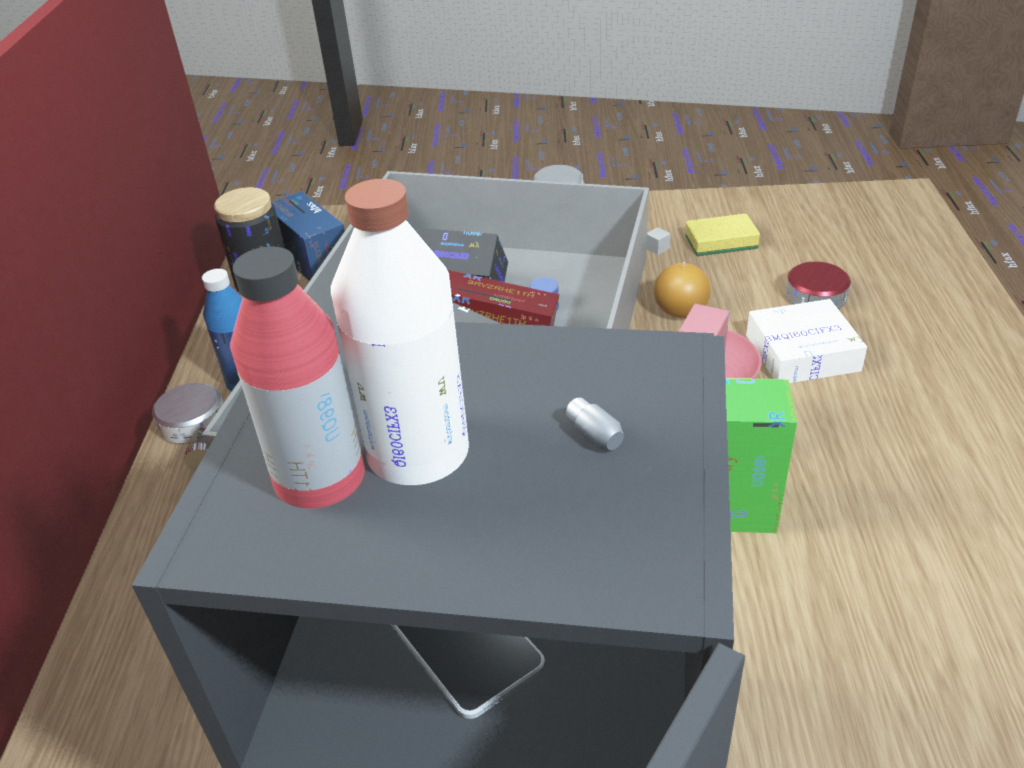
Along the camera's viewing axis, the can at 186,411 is 46.5 in out.
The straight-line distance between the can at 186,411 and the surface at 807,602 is 29.8 in.
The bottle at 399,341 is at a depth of 19.4 in.
